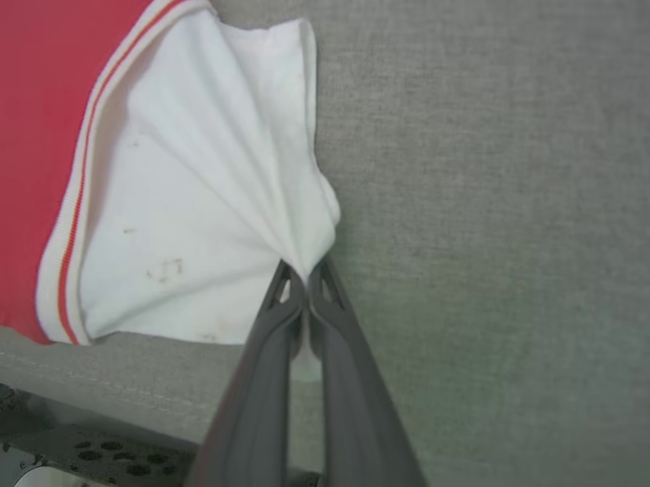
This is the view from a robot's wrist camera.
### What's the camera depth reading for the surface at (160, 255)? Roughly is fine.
12cm

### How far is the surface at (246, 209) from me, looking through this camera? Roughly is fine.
10cm

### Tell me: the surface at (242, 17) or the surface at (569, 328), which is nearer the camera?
the surface at (569, 328)

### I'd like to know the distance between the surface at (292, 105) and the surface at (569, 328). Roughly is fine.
12cm

